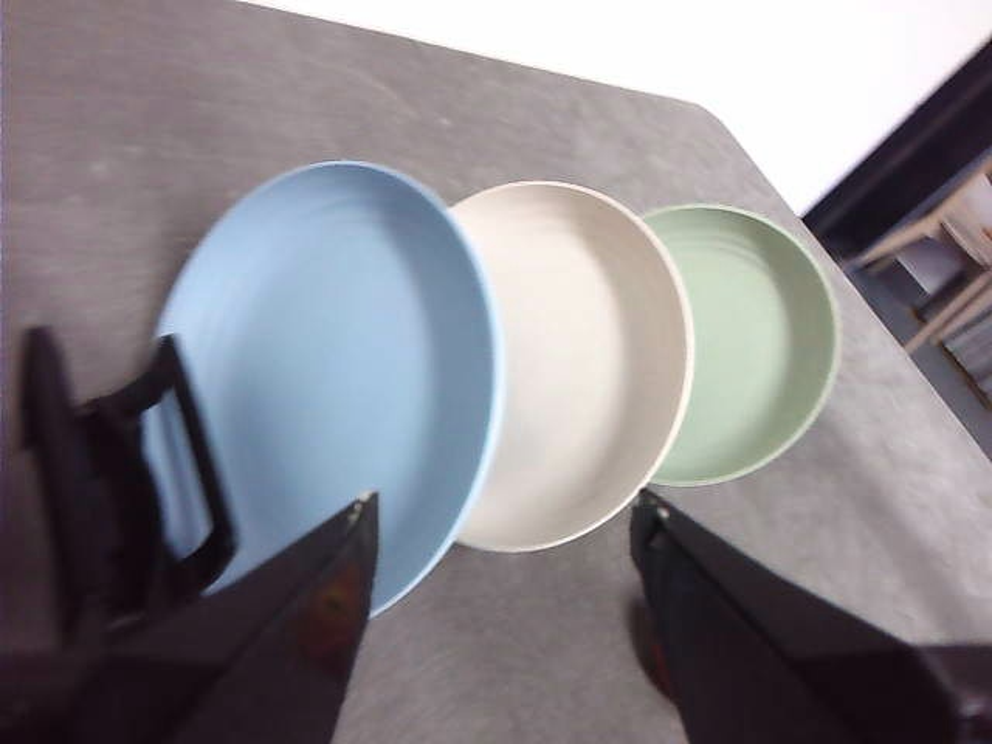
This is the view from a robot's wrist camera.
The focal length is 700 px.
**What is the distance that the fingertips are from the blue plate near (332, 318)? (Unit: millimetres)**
220

